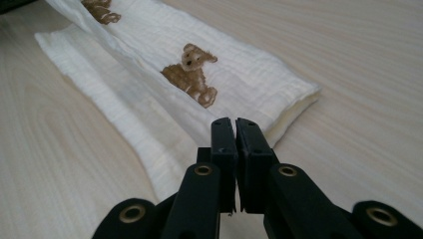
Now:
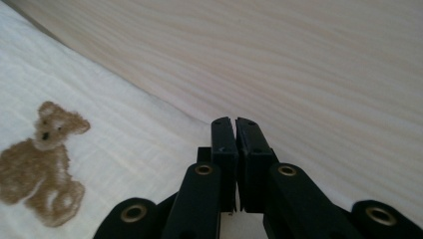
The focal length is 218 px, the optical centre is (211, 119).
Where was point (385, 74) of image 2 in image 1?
out of view
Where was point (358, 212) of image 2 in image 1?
on the gripper
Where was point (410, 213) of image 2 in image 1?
out of view
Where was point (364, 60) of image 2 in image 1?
out of view
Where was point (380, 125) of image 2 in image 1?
out of view
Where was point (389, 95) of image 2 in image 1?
out of view
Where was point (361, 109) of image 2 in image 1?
out of view
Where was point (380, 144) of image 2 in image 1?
out of view
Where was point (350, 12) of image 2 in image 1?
out of view
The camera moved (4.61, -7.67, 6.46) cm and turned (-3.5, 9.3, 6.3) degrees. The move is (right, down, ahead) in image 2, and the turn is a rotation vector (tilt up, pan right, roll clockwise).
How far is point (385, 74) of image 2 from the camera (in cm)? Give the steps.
Match in image 1: out of view, so can't triangulate
Depth ≈ 16.4 cm
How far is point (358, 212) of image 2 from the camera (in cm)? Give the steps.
Match in image 1: it moves with the camera, so can't triangulate
Depth ≈ 5.6 cm
